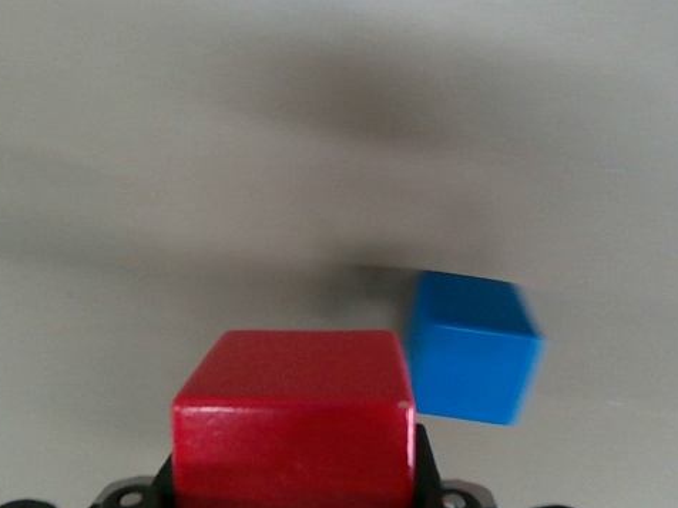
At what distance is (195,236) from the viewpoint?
0.895ft

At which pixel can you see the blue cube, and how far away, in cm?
(473,345), 23.2 cm

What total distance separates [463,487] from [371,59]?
0.574 ft

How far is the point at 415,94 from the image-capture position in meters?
0.237

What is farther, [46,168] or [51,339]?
[51,339]

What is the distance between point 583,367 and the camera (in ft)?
0.945

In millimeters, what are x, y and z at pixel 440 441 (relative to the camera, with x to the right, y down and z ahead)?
(59, 108, 316)

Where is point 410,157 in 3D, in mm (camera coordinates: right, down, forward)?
(32, -44, 248)

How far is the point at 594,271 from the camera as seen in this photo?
26.5 centimetres

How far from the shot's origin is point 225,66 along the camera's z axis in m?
0.237

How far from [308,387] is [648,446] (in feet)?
0.880

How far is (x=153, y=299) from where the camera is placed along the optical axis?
11.41 inches

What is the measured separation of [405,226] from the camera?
26.3 centimetres

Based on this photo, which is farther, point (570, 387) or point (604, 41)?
point (570, 387)

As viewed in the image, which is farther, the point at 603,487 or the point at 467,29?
the point at 603,487

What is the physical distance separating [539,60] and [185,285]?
0.197 meters

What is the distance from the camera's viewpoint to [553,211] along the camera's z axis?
254mm

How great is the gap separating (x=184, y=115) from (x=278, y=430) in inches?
6.80
